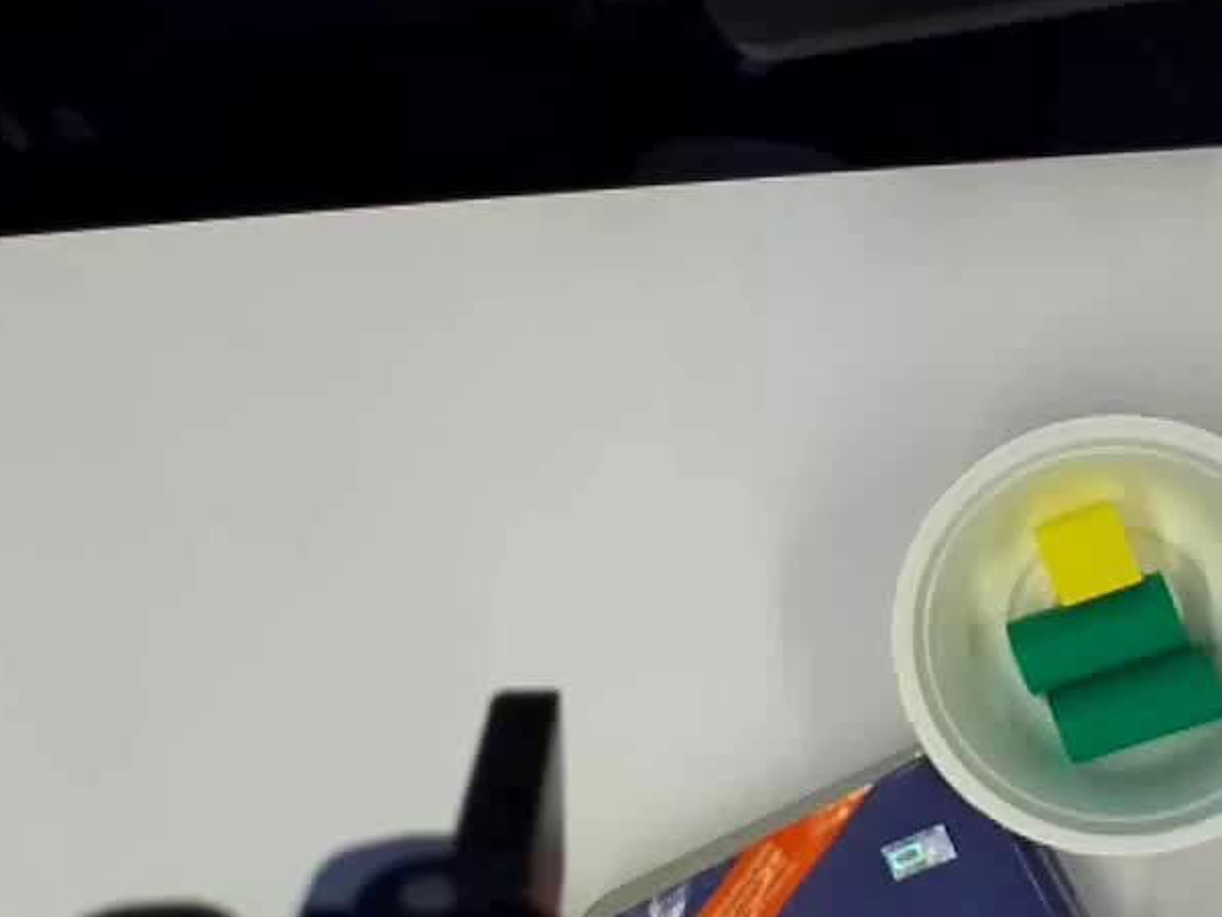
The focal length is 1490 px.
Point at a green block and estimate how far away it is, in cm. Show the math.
Position in the image: (1151, 700)
Edge pixels: (1057, 729), (1216, 678)
Size in the image = sqrt((1216 - 1057)^2 + (729 - 678)^2) = 167 px
Actual size: about 6.0 cm
Distance = focal length * actual size / size in the image = 1490 * 6.0 / 167 = 53.5 cm
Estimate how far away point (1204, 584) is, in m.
0.561
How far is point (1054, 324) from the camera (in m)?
0.582
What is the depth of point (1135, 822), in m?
0.536
